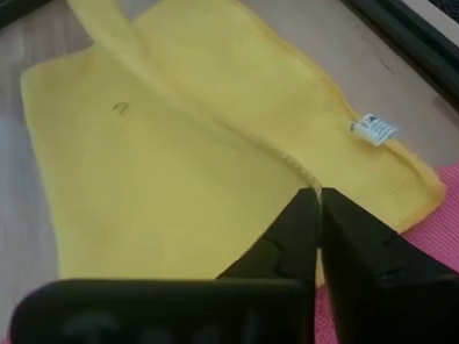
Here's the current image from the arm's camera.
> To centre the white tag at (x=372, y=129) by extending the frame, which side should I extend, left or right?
right
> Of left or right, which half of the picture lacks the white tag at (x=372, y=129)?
left
